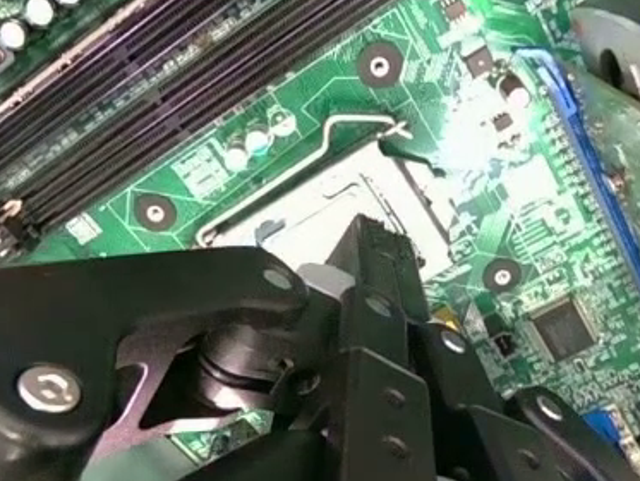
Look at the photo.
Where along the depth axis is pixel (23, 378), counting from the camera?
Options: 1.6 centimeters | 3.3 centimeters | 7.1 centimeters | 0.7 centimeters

7.1 centimeters

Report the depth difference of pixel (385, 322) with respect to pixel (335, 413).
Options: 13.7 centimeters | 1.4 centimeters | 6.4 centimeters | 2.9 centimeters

2.9 centimeters

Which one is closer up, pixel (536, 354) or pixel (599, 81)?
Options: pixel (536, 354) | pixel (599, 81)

pixel (599, 81)

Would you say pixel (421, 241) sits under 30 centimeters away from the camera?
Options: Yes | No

Yes

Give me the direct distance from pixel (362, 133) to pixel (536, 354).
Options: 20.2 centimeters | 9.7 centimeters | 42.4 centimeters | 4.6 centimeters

9.7 centimeters

